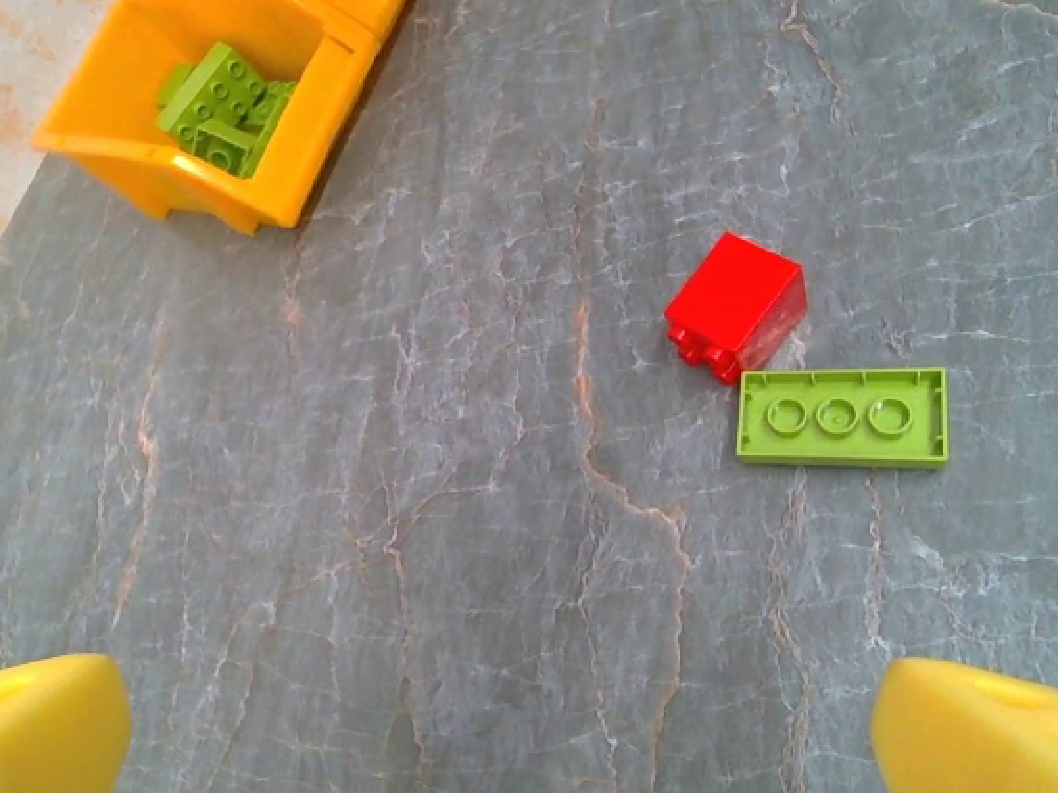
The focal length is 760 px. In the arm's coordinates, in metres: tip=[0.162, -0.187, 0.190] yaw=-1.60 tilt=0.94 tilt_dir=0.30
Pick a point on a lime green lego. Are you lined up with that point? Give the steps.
Lime green lego: pixel (863, 417)
Spot straight below the gripper: (734, 722)
Gap right in the picture ≈ 0.056 m
Gap up in the picture ≈ 0.094 m
Picture right, in the arm's axes = (cos(yaw), sin(yaw)) = (cos(-1.60), sin(-1.60)) = (-0.029, -1.000)
Picture up, in the arm's axes = (-sin(yaw), cos(yaw)) = (1.000, -0.029)
Move = gap right * picture right + gap up * picture up = 0.056 * (-0.029, -1.000) + 0.094 * (1.000, -0.029) = (0.092, -0.059) m
Target = tip + move = (0.162, -0.187) + (0.092, -0.059) = (0.254, -0.246) m
Distance to move = sqrt(0.092^2 + (-0.059)^2) = 0.109 m
Lined up (within 0.02 m)? 0.109 >= 0.02, so no
